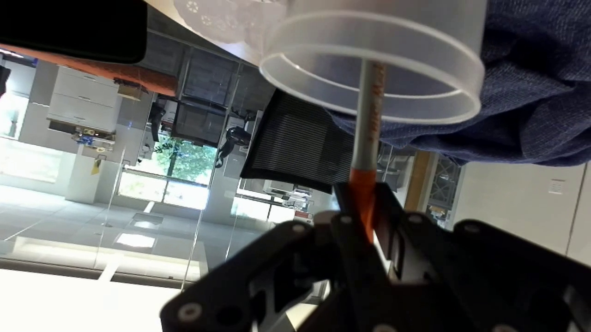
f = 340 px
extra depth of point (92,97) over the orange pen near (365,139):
4.42m
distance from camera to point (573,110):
0.32m
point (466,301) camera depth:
0.08m
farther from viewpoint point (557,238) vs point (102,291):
point (557,238)
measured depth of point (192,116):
3.97m
